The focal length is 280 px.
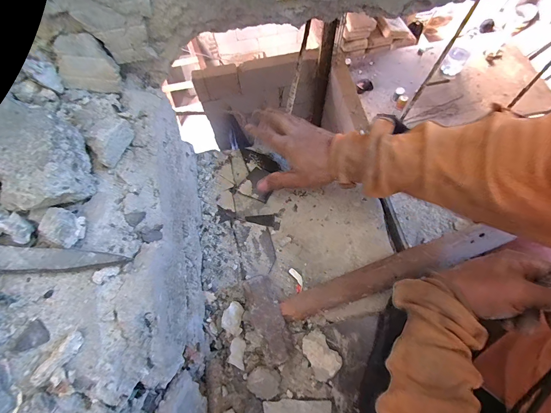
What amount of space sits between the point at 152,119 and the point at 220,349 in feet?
0.906

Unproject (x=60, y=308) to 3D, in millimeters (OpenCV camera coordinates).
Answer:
(-153, 72, 196)

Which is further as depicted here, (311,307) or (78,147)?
(311,307)

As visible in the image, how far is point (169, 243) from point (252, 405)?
21.1cm

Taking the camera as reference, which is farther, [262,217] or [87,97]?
[262,217]

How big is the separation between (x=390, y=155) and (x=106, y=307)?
296 mm

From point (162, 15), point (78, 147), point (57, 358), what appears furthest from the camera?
point (162, 15)

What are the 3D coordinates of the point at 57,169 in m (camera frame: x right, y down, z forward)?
(-0.158, -0.027, 0.201)

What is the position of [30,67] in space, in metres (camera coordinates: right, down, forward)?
(-0.222, -0.126, 0.250)

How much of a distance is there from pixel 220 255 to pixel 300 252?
11.2 cm

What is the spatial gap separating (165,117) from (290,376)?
328 millimetres

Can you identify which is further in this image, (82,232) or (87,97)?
(87,97)

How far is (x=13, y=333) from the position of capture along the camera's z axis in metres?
0.189

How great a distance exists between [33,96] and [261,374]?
36.6cm

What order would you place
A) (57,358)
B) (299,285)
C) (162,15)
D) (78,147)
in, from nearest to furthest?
(57,358) < (78,147) < (162,15) < (299,285)

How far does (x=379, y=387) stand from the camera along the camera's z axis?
0.315m

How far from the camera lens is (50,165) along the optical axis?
0.197 meters

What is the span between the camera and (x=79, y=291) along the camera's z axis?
0.200 metres

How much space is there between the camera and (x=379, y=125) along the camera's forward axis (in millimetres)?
314

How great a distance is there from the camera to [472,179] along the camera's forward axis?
0.270 m

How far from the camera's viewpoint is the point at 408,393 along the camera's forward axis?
0.261 meters

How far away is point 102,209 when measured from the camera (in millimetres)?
229

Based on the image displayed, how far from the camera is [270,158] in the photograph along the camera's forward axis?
441mm
